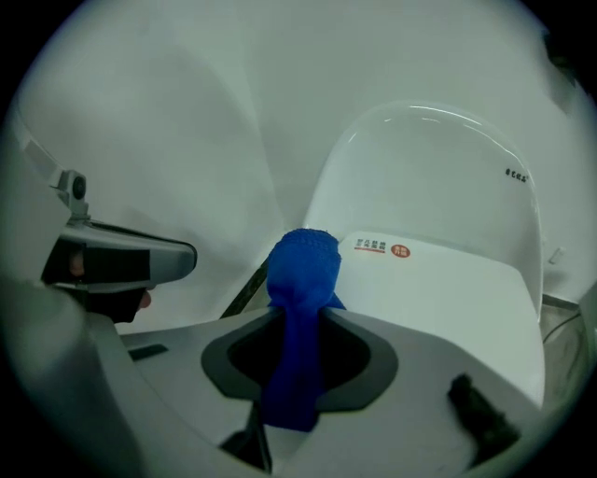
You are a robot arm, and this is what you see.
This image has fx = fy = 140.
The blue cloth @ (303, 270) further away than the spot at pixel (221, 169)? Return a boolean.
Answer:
false
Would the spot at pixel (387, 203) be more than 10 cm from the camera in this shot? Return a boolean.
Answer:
true
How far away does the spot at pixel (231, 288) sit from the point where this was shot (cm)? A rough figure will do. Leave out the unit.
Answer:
56
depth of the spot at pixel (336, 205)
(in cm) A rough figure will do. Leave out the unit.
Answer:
18
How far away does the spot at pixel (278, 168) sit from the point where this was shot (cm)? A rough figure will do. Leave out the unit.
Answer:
57
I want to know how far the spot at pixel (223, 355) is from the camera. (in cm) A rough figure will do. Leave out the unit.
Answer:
4
